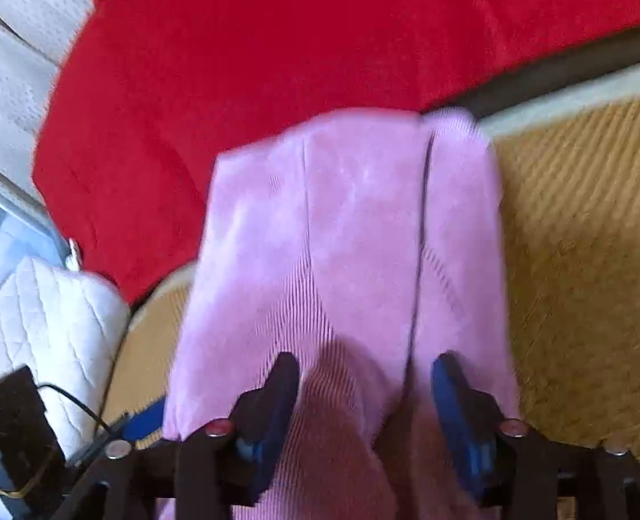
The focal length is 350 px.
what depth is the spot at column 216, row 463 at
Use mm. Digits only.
70
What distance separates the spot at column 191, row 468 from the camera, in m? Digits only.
0.066
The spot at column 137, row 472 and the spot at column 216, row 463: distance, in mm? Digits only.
23
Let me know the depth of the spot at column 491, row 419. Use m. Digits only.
0.079
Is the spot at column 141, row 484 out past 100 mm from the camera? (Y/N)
N
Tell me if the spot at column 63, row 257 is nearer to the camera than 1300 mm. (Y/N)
Y
